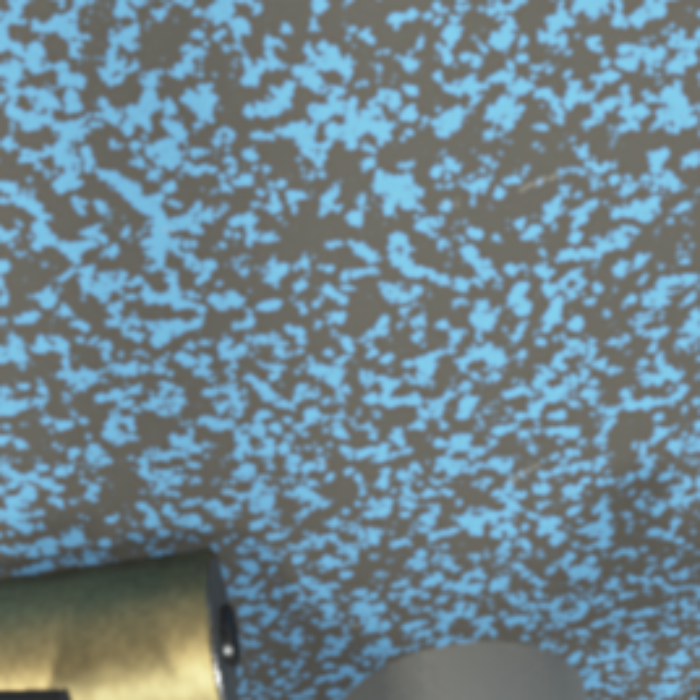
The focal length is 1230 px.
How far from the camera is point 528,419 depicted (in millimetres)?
141

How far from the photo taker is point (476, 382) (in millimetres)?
136

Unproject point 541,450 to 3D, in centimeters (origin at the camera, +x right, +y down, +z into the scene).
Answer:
(2.3, 1.2, 14.5)

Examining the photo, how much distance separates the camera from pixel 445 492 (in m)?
0.15

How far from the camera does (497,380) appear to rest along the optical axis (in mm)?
136

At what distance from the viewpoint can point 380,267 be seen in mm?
123

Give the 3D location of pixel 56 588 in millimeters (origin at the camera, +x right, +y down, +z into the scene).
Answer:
(-33, 27, 141)

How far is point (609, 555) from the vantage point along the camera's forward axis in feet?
0.53

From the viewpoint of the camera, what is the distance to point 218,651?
5.50 inches

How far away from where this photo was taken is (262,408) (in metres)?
0.14

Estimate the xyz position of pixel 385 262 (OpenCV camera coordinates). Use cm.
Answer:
(0.4, -0.9, 12.3)

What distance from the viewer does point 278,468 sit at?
143 mm
